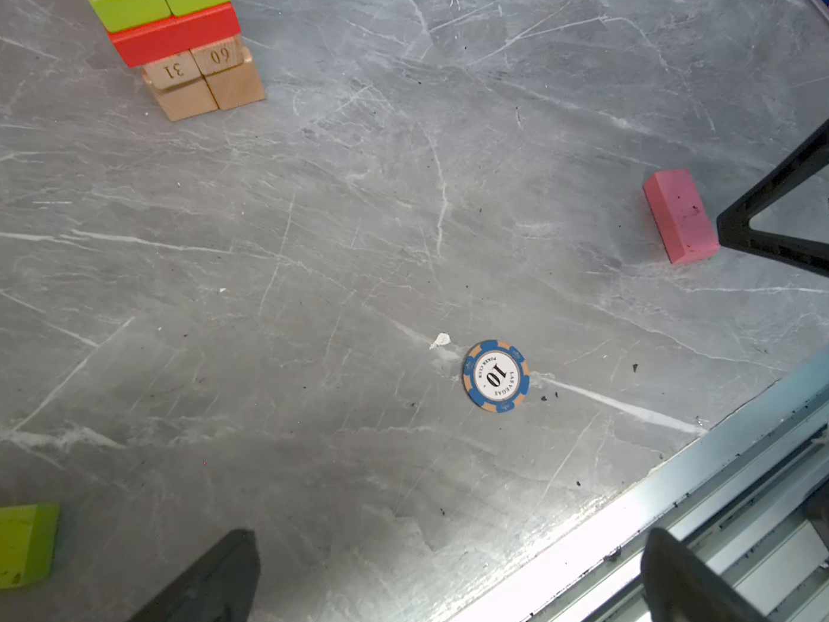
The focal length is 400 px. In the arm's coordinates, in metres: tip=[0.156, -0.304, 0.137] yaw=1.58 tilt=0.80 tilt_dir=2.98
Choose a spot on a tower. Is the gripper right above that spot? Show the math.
Tower: pixel (183, 41)
Going straight down, the gripper lands at: (405, 506)
Error right in the image ~ -0.125 m
Error up in the image ~ 0.218 m
Image right, in the arm's axes = (cos(yaw), sin(yaw)) = (cos(1.58), sin(1.58)) = (-0.009, 1.000)
Image up, in the arm's axes = (-sin(yaw), cos(yaw)) = (-1.000, -0.009)
Move = error right * image right + error up * image up = -0.125 * (-0.009, 1.000) + 0.218 * (-1.000, -0.009) = (-0.217, -0.127) m
Target = tip + move = (0.156, -0.304) + (-0.217, -0.127) = (-0.061, -0.431) m
Length of the move = sqrt((-0.217)**2 + (-0.127)**2) = 0.251 m
Lined up (within 0.02 m)? 0.251 >= 0.02, so no
